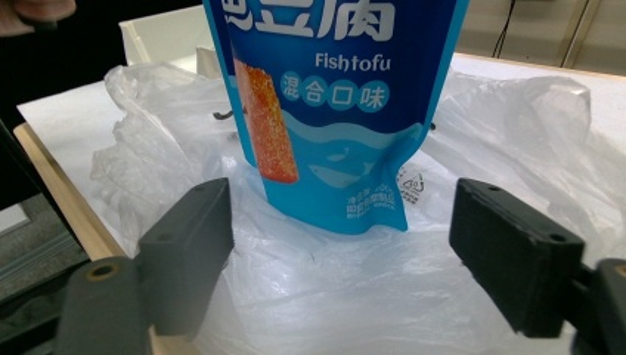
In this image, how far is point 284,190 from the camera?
224 mm

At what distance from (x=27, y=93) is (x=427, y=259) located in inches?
51.64

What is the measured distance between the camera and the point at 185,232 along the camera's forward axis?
0.075 metres

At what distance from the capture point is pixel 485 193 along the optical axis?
0.086 metres

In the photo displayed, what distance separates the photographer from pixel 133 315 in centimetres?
5.2

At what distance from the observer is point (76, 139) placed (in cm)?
37.2

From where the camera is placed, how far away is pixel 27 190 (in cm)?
121.5

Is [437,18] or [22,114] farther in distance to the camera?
[22,114]

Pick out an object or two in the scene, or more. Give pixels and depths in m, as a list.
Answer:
- pouch [332, 111]: 0.168 m
- bag [332, 281]: 0.192 m

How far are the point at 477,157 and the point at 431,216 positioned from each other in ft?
0.290

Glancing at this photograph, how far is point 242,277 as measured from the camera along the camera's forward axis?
7.81 inches

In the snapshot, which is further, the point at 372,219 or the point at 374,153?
the point at 372,219

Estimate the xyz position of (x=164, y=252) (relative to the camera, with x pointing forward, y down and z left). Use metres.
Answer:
(0.070, 0.016, 0.032)

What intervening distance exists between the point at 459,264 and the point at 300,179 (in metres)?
0.111

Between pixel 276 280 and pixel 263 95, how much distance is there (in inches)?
4.39

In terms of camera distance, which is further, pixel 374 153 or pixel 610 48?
pixel 610 48

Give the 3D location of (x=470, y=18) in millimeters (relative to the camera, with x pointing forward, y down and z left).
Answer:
(1372, -688, -684)

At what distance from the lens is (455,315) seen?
171 mm
